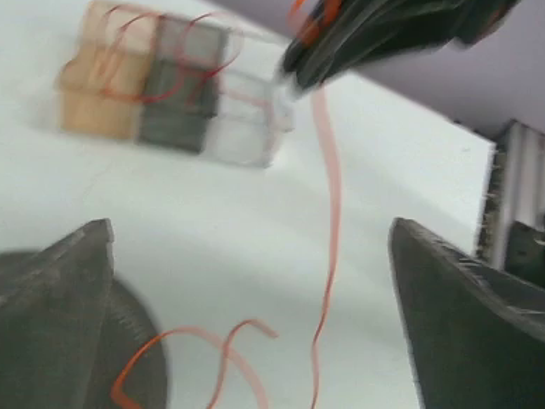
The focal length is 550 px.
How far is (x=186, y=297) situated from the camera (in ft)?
1.643

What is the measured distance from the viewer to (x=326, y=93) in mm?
741

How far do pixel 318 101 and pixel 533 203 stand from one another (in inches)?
12.04

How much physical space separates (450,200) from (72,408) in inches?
24.24

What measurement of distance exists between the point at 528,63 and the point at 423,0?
62.4cm

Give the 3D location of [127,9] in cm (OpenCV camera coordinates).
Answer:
(-17.2, -23.2, 63.0)

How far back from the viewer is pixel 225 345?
0.485 metres

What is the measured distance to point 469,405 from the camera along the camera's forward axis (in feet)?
0.334

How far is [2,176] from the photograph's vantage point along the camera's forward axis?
52.0 cm

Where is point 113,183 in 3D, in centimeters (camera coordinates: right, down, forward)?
(-16.2, -2.2, 55.2)

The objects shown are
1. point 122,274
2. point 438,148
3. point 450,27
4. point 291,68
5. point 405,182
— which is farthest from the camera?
point 438,148

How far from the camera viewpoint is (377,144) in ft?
2.311

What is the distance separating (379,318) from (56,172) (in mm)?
351

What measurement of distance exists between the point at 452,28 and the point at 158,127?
39.8 cm

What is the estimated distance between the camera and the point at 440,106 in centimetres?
84.1

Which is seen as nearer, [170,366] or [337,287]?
[170,366]

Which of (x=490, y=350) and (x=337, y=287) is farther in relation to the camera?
(x=337, y=287)

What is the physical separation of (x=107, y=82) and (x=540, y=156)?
1.953ft

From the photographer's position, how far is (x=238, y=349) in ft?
1.593

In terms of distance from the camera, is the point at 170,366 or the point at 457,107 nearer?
the point at 170,366

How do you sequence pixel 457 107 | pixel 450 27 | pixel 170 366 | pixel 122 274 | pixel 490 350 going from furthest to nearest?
pixel 457 107 > pixel 122 274 > pixel 170 366 > pixel 450 27 > pixel 490 350

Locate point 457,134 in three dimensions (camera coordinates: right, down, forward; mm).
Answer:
(257, -98, 765)

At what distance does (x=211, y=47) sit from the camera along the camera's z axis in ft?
2.159
